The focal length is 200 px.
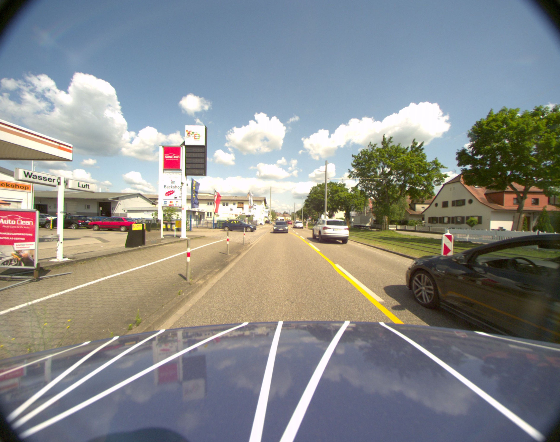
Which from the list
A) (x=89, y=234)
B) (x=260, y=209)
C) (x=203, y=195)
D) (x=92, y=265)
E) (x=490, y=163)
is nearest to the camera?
(x=92, y=265)

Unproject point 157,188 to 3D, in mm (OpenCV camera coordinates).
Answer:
(-7873, -2224, 12521)

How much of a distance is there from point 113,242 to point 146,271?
9403 mm

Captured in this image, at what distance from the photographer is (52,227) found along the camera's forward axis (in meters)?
5.45

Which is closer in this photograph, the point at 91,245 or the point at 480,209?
the point at 91,245

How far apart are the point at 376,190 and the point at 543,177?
68.3ft

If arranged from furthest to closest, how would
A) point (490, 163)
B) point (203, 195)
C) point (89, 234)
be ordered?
1. point (203, 195)
2. point (89, 234)
3. point (490, 163)

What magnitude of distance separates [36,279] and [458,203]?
45835 mm

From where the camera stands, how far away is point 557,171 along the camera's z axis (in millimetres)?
10831

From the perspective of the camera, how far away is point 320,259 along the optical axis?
25.8 feet

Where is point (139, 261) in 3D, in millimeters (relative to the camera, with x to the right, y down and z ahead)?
(-4970, 1355, 6895)

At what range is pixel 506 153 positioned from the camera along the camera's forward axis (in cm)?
1243

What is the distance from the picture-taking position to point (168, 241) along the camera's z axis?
1184 cm

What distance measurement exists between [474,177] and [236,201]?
169 feet

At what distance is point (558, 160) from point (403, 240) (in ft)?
32.1

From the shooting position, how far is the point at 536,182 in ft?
39.3

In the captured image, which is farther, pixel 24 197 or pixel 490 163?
pixel 24 197

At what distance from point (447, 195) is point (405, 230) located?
897 centimetres

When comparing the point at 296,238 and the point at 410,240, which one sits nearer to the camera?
the point at 296,238

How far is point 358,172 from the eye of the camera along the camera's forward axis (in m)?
32.8

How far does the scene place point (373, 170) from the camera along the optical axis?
31257 millimetres

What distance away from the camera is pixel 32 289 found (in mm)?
4095

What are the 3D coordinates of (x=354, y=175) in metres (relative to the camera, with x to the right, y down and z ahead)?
(12.52, -8.14, 33.56)
